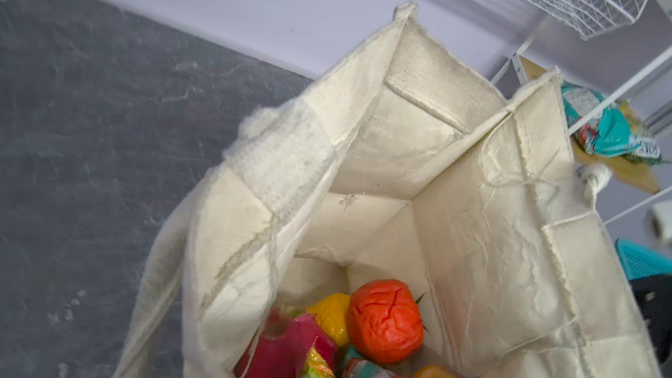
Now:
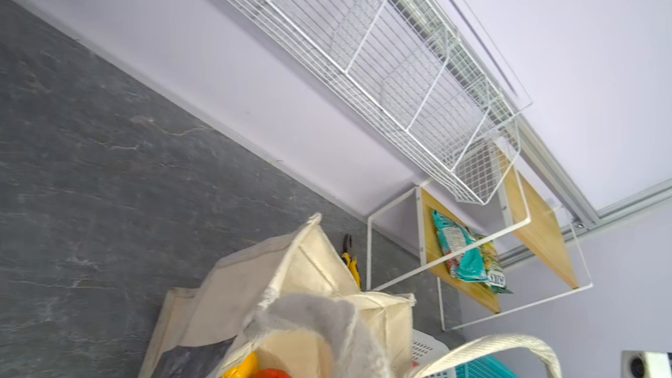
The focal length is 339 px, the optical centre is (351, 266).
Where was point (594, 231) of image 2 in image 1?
out of view
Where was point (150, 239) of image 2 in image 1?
hidden
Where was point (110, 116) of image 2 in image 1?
[153, 69]
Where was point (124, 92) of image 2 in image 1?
[162, 42]
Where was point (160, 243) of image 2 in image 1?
hidden
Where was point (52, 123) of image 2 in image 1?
[99, 87]
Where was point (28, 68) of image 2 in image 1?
[65, 38]
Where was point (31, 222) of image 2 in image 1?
[102, 191]
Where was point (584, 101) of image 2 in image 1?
out of view
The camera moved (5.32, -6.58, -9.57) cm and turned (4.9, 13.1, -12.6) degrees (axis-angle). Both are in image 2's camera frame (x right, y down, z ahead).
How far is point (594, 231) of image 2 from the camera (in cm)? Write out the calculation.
Same point in image 1: out of view, so can't triangulate
Depth ≈ 87.4 cm
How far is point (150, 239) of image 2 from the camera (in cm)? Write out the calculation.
Same point in image 1: hidden, so can't triangulate
Depth ≈ 48.9 cm
